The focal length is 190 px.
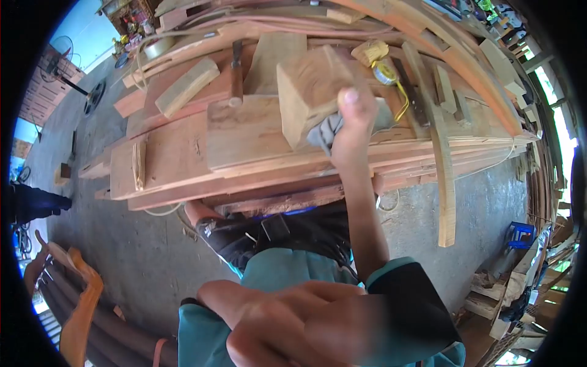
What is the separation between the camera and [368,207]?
0.724ft

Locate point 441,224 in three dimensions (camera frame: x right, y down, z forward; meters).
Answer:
(0.357, 0.086, 0.360)

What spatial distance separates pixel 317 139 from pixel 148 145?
0.466 metres

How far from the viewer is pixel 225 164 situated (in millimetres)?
368

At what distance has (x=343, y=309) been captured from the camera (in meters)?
0.079

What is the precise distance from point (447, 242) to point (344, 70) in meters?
0.468

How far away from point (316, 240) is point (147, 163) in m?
0.475

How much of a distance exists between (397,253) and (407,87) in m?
1.049

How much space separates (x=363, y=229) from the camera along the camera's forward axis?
0.243m

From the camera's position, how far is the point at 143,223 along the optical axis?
0.926 m

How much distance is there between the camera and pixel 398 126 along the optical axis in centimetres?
39.2

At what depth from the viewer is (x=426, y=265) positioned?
108.3 cm

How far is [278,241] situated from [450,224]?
42.6 cm

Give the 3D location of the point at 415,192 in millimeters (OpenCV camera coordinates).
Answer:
(807, 19, 1098)

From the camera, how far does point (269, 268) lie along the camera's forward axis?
0.862ft

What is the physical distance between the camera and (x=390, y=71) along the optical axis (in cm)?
36.2

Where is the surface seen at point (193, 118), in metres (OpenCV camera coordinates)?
(-0.259, -0.178, 0.396)
